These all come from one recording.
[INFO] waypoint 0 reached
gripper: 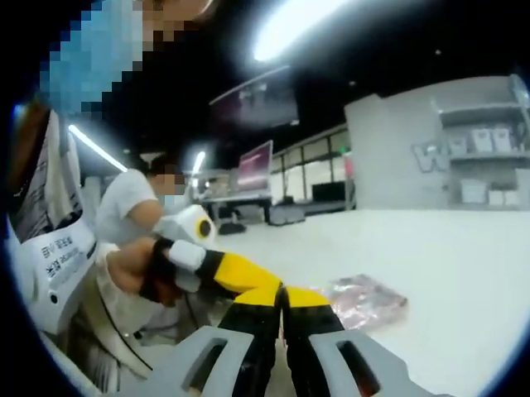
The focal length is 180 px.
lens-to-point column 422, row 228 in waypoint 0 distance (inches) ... 16
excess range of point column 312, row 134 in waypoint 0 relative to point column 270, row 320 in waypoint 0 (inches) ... 160
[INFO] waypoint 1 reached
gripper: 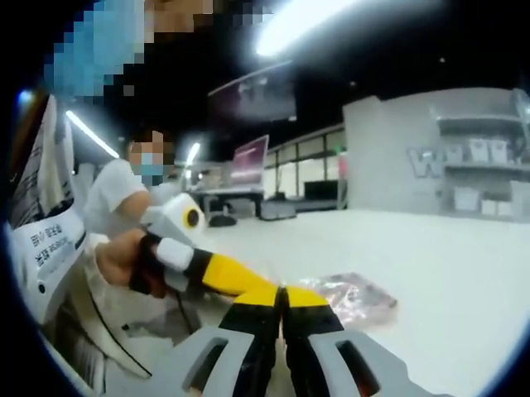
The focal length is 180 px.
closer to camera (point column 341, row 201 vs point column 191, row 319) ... point column 191, row 319
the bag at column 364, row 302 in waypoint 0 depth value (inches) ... 5
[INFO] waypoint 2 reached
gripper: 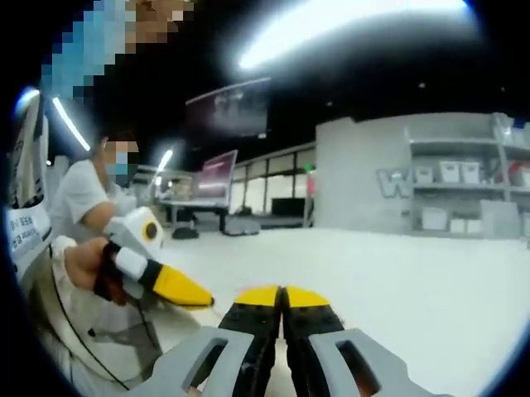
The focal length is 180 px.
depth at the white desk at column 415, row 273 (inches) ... 10
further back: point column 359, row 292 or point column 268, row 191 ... point column 268, row 191
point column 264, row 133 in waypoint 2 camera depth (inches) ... 28
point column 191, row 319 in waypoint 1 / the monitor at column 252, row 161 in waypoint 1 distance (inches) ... 30
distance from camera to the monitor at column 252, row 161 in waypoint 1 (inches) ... 32
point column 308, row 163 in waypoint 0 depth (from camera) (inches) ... 180
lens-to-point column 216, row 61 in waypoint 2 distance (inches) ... 63
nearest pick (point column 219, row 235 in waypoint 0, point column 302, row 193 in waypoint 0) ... point column 219, row 235 in waypoint 0
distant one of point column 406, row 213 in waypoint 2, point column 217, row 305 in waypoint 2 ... point column 406, row 213 in waypoint 2
